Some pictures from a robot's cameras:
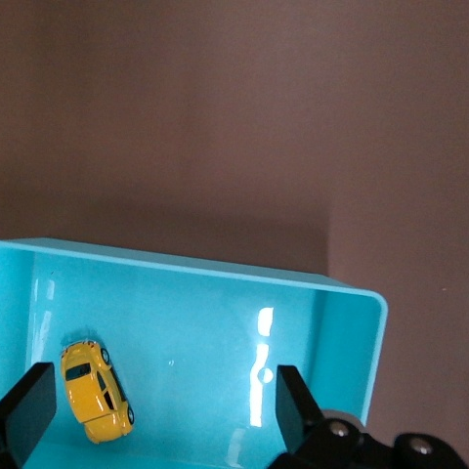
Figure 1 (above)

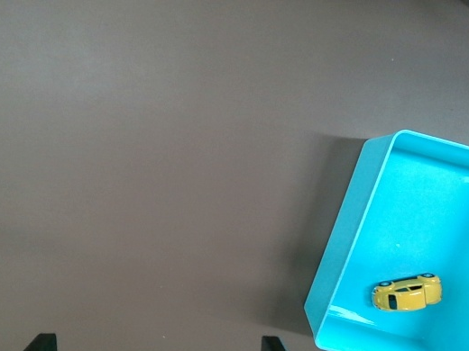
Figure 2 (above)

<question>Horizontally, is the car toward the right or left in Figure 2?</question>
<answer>right</answer>
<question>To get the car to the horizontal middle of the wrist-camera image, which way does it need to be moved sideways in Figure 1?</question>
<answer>right</answer>
